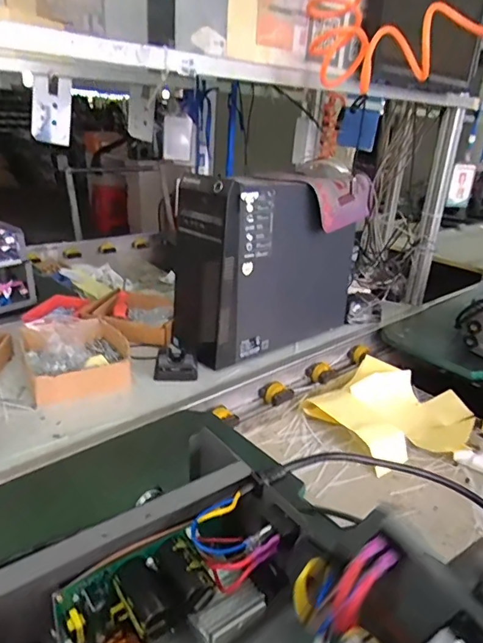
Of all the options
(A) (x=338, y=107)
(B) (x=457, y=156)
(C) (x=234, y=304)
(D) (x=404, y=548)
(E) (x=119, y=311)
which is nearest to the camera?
(D) (x=404, y=548)

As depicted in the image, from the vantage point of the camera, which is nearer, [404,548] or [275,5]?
[404,548]

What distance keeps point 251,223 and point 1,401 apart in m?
0.551

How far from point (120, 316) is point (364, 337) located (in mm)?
607

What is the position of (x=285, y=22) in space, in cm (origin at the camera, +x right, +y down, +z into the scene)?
(6.7, -46.0, 72.0)

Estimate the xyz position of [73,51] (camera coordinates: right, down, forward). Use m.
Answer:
(-0.191, -0.307, 0.531)

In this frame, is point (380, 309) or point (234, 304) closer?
point (234, 304)

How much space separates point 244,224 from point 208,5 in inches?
14.02

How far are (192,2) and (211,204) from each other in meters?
0.341

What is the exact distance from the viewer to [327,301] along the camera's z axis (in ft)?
3.718

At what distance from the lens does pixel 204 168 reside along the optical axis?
1318 mm

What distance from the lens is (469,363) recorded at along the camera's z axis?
41.13 inches

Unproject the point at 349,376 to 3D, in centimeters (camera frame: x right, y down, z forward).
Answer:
(24.9, 12.7, 107.9)

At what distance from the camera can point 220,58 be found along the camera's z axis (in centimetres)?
65.7

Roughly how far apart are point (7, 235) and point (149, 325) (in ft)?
1.404

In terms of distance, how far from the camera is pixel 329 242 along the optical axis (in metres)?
1.034

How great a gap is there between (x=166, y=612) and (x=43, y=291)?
1201 millimetres

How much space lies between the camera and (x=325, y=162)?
1083 millimetres

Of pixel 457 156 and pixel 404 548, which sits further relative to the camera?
pixel 457 156

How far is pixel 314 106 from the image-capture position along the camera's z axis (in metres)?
1.487

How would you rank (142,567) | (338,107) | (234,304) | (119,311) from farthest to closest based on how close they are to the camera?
(338,107), (119,311), (234,304), (142,567)

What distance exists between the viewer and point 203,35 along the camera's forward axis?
24.69 inches

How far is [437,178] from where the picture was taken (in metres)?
1.227
